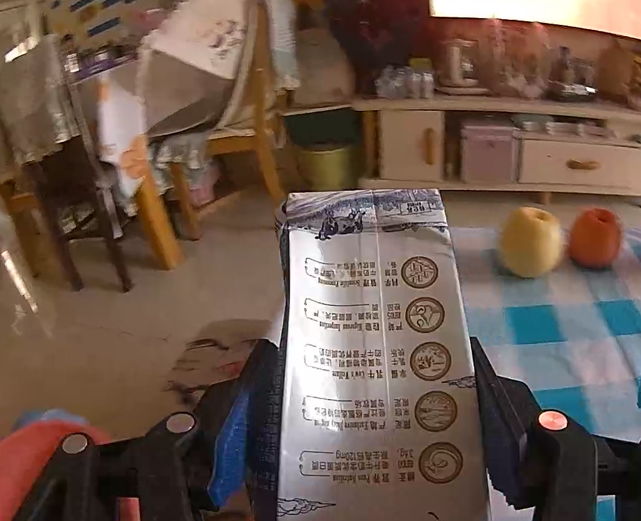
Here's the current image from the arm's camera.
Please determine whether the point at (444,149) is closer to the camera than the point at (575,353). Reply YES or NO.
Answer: NO
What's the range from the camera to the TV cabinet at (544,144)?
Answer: Looks like 1.23 meters.
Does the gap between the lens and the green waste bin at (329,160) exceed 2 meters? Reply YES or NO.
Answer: NO
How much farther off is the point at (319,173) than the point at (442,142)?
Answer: I'd say 0.25 meters.
